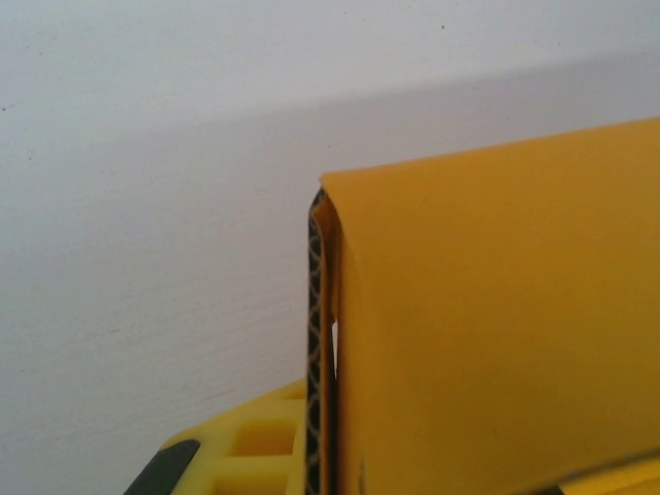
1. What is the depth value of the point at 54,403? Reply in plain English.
Estimated at 12.5 cm.
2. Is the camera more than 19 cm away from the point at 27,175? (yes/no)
no
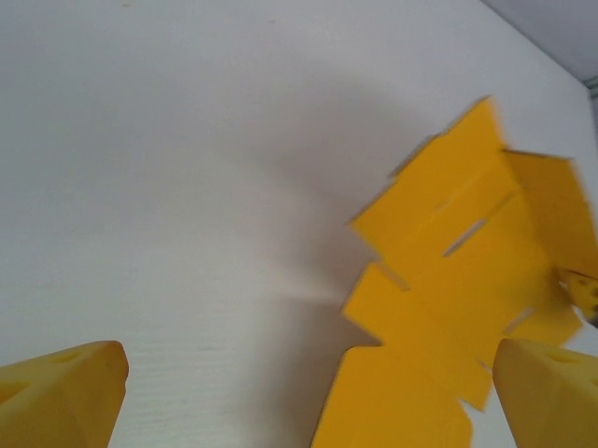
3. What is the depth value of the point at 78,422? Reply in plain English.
Estimated at 7.6 cm.
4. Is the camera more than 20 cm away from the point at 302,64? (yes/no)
yes
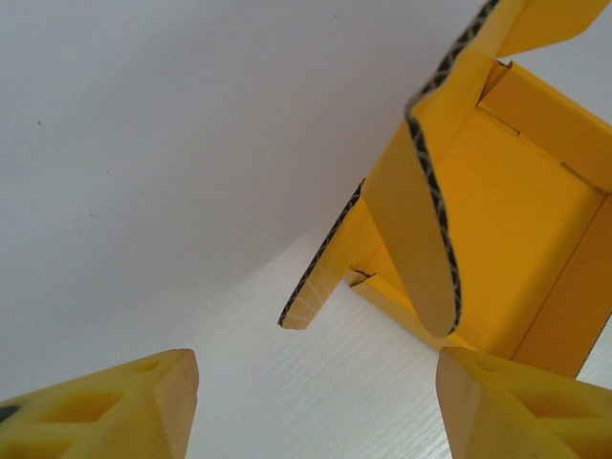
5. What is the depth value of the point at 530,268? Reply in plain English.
Estimated at 22.1 cm.
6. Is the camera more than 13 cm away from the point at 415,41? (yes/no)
yes
